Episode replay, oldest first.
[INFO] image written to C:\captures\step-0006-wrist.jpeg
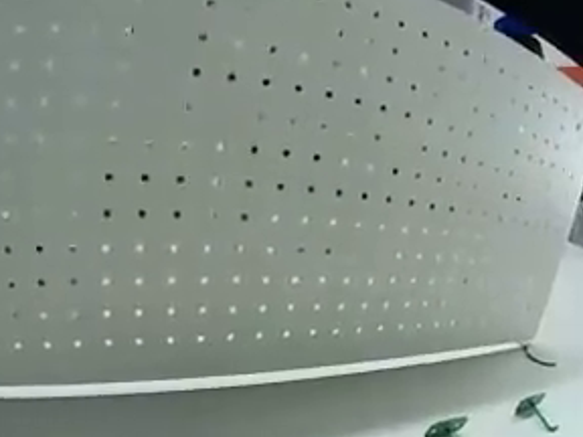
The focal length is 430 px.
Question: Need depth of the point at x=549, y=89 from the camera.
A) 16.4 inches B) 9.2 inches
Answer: A

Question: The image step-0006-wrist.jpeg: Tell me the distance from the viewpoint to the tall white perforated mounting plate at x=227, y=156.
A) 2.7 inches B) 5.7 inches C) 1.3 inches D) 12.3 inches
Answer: D

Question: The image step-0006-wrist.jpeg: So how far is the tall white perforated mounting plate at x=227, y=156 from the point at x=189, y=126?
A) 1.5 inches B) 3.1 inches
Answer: A

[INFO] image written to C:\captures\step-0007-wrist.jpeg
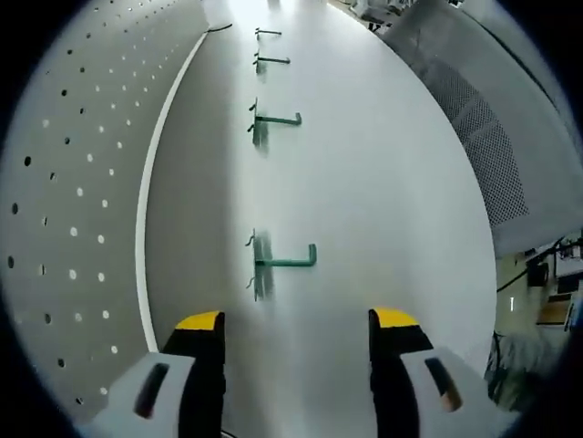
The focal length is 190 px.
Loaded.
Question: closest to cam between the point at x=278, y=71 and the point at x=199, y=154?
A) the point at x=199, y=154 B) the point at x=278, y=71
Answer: A

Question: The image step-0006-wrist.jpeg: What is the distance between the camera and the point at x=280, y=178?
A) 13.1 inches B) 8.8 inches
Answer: A

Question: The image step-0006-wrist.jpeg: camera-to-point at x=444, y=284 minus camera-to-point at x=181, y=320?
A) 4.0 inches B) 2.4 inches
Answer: A

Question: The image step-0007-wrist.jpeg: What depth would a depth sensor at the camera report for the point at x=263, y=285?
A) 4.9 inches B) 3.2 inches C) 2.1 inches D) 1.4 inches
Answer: A

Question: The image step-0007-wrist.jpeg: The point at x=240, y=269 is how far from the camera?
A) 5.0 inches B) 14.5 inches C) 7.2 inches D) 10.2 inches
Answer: A

